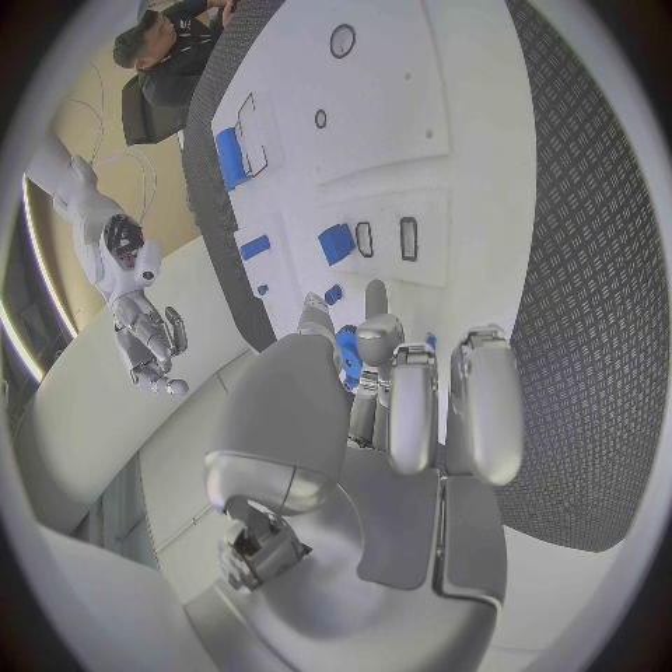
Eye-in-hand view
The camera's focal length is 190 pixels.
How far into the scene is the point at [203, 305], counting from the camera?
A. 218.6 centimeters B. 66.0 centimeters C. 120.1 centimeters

C

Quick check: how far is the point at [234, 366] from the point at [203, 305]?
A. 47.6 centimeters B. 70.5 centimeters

A

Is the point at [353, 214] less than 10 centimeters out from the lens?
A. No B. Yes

A

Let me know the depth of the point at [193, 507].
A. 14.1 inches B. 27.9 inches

B

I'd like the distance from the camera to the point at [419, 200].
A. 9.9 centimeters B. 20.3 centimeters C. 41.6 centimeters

A

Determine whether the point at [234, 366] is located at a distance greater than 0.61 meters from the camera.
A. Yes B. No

A

